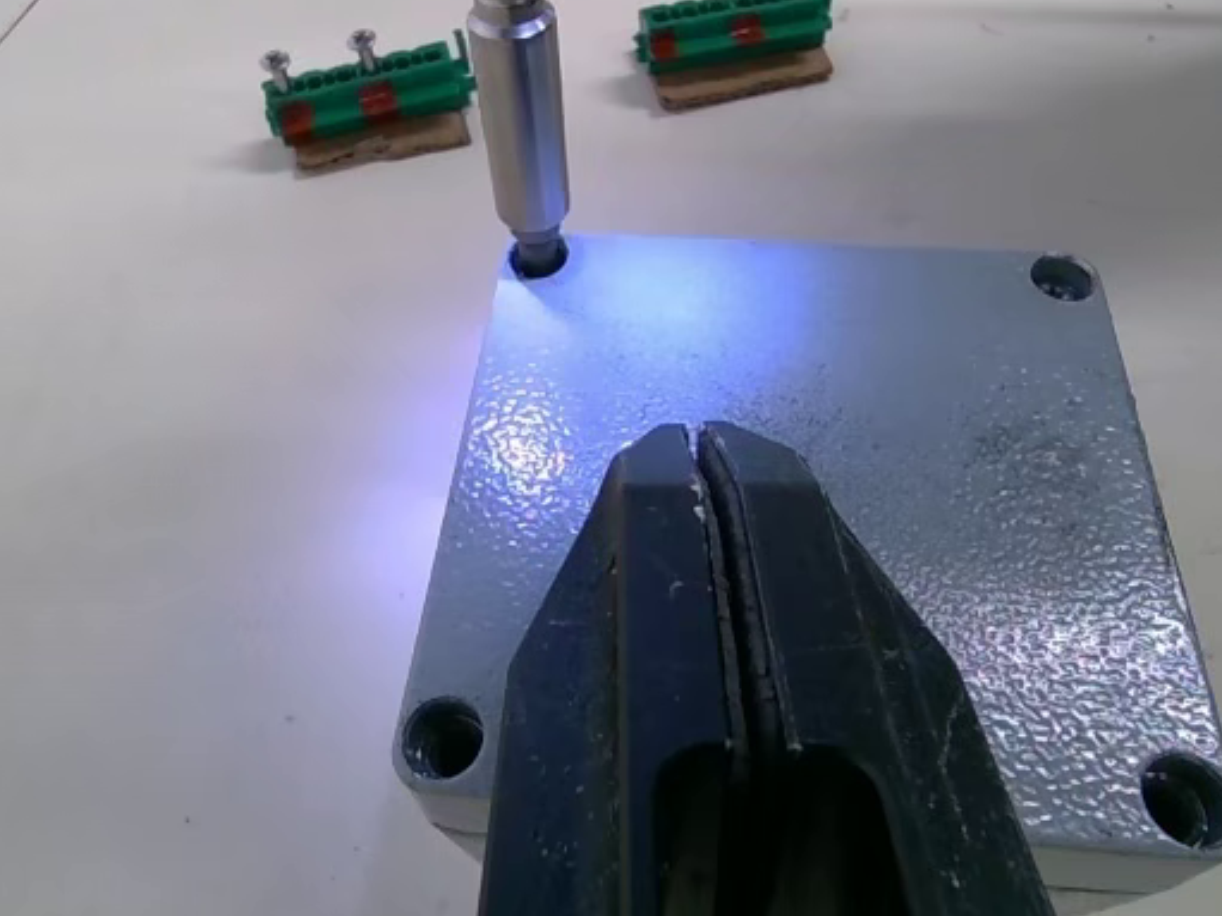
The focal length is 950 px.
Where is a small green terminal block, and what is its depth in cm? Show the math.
Pixel: (780, 17)
Endpoints: (637, 47), (831, 6)
Apparent span = sqrt((831 - 637)^2 + (47 - 6)^2) = 198 px
Physical span ≈ 4.7 cm
Distance from the camera = focal length * physical span / apparent span = 950 * 4.7 / 198 = 22.6 cm
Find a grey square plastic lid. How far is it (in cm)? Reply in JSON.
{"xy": [950, 388], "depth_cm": 10.9}
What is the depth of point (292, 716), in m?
0.14
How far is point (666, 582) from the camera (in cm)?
7.0
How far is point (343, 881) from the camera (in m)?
0.12
